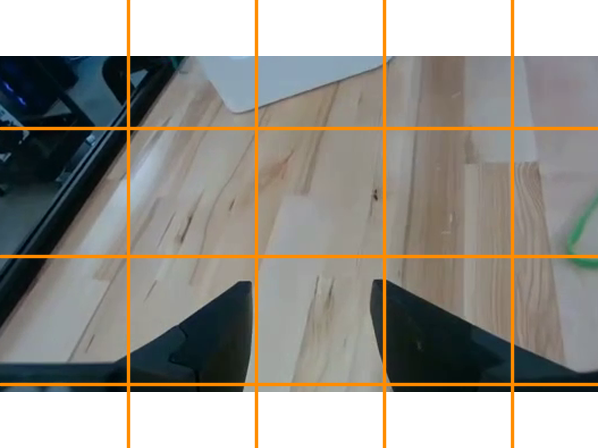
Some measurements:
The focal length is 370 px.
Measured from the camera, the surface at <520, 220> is 22.7 centimeters away.
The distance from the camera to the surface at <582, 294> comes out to 19.3 centimeters.
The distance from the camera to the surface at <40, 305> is 30.2 centimeters.
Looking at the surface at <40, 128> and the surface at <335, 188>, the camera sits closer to the surface at <335, 188>.
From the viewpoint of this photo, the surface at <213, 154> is 35.8 centimeters away.
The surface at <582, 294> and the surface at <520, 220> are 5.3 centimeters apart.
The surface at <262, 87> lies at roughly 36.6 centimeters from the camera.
